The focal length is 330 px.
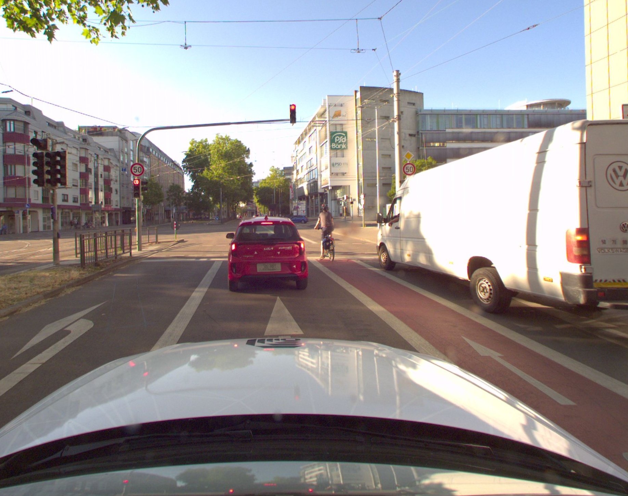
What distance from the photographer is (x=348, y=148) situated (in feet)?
223

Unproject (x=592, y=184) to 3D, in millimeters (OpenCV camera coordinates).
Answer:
(3156, -752, 4279)

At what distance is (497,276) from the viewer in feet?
18.0

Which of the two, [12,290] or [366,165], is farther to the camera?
[366,165]

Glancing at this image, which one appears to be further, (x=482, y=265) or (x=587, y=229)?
(x=482, y=265)

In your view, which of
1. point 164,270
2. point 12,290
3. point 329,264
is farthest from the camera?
point 329,264

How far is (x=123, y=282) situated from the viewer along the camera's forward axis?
7.35 metres

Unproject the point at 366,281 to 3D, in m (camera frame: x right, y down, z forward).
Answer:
(1.10, 0.72, 7.83)

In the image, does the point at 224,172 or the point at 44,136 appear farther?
the point at 224,172

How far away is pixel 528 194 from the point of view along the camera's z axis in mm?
4777

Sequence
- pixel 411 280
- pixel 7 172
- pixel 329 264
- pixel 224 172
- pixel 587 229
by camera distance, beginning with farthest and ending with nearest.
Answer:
pixel 224 172
pixel 7 172
pixel 329 264
pixel 411 280
pixel 587 229

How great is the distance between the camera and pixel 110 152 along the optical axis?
7039cm

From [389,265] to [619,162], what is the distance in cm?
557

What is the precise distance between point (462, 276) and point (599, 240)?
2278 millimetres

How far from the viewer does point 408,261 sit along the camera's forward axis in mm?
8185

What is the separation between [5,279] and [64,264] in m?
3.08

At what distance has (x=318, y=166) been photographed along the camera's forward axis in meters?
76.1

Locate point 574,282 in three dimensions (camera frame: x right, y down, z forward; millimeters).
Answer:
(2890, 358, 4296)

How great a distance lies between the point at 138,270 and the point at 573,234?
9.08 meters

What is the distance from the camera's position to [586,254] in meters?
4.22

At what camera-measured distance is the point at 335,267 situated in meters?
9.82

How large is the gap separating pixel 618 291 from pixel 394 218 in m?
4.84

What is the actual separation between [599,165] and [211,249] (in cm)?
1281
